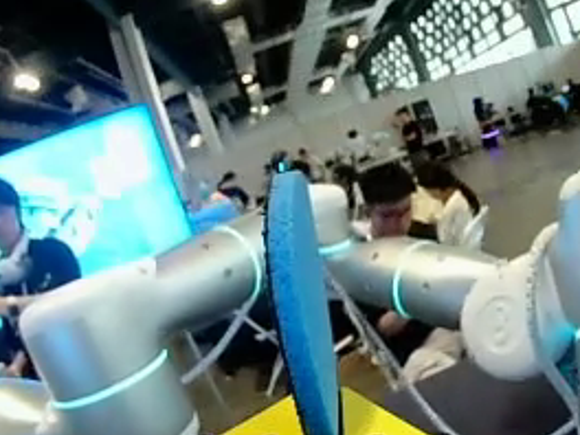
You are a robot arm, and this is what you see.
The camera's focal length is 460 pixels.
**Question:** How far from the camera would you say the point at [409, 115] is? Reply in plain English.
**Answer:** Approximately 7.54 m.

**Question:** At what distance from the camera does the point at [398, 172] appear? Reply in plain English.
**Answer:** Approximately 1.61 m.

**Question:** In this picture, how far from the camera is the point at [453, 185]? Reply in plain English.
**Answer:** That's 2.33 m.

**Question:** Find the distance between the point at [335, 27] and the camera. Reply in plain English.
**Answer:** Around 7.84 m.

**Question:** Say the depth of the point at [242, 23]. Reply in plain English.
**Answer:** Somewhere near 7.73 m.

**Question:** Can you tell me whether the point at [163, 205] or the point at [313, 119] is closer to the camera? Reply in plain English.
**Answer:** The point at [163, 205] is closest.

